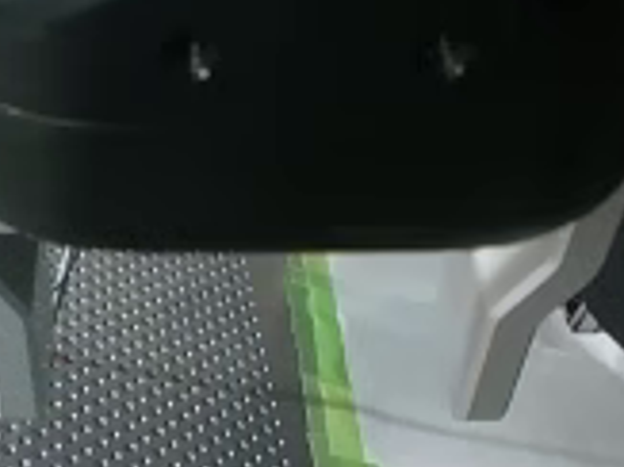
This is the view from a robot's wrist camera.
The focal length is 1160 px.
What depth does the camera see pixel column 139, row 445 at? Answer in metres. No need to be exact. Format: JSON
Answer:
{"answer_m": 0.74}
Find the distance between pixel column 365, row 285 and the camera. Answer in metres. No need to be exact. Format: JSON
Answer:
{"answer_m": 1.02}
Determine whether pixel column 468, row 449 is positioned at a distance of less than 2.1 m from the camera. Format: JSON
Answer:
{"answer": true}
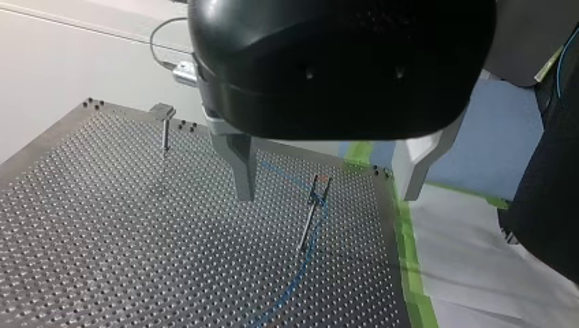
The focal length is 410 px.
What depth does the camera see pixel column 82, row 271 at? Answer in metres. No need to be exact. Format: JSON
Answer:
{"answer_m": 0.63}
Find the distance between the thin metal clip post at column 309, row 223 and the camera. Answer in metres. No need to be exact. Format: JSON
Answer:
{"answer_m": 0.75}
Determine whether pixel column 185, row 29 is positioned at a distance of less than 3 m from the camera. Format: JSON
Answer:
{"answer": true}
